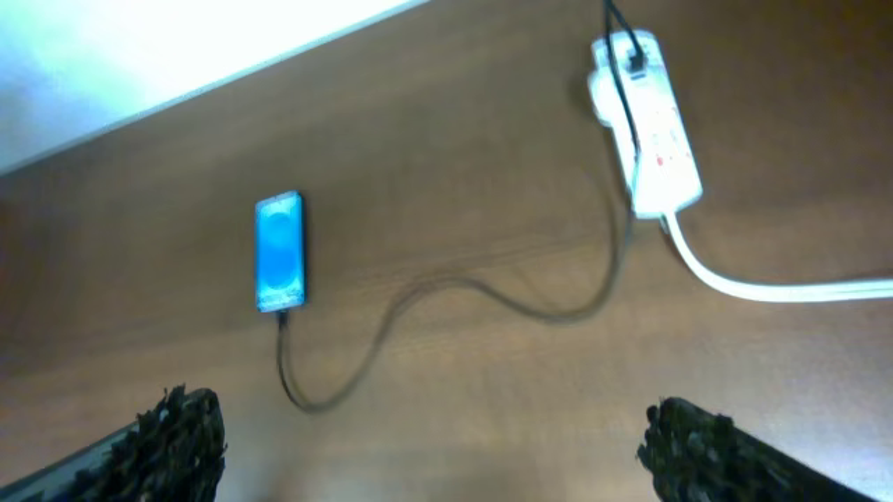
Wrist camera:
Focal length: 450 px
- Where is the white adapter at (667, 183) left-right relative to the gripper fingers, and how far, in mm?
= right: 221
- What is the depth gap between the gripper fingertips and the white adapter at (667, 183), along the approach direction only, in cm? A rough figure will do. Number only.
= 36
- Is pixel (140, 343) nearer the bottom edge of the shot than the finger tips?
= no
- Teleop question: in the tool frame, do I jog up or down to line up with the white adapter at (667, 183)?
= down
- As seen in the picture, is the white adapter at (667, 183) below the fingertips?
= no
